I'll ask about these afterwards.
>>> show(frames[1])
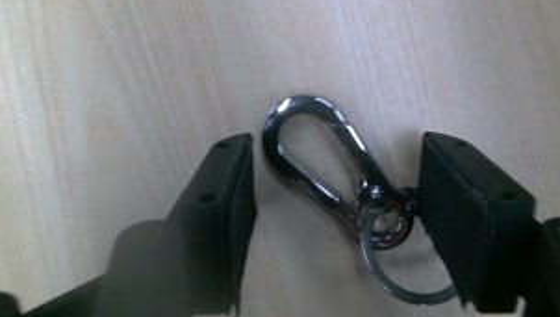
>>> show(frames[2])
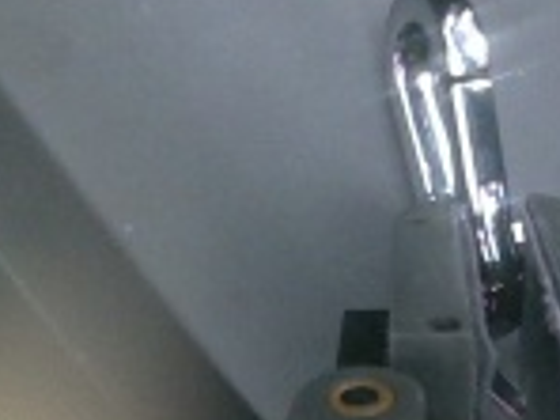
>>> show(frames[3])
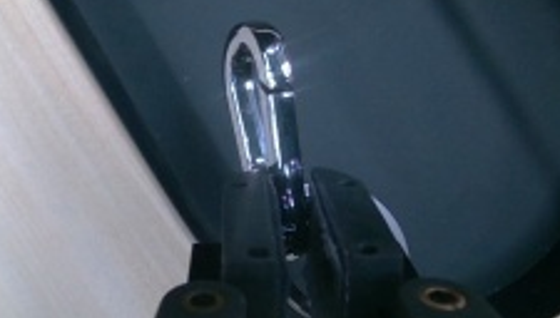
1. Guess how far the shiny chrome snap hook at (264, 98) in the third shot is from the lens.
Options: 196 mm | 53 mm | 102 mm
102 mm
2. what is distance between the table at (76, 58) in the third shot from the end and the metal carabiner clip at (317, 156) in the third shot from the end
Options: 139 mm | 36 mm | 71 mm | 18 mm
71 mm
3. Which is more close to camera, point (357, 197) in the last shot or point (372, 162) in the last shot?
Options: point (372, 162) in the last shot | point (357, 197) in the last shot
point (357, 197) in the last shot
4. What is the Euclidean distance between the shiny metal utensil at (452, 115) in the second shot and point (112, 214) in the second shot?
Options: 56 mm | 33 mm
56 mm
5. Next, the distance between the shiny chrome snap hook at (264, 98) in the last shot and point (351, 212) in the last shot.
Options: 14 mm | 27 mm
27 mm
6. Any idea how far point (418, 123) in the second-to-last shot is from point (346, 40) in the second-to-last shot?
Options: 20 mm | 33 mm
20 mm
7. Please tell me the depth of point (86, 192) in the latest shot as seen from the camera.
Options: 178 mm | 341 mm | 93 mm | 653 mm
178 mm
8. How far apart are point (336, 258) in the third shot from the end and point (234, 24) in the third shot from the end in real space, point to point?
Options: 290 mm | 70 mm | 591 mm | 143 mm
70 mm
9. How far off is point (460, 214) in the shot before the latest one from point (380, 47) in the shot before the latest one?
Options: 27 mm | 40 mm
40 mm
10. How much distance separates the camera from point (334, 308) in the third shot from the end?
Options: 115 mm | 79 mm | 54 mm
115 mm
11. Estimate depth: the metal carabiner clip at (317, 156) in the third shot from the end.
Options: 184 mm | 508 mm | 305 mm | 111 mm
111 mm
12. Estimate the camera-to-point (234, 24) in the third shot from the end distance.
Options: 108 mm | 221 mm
108 mm
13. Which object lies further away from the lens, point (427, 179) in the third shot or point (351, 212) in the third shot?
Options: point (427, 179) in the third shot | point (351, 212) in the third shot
point (427, 179) in the third shot
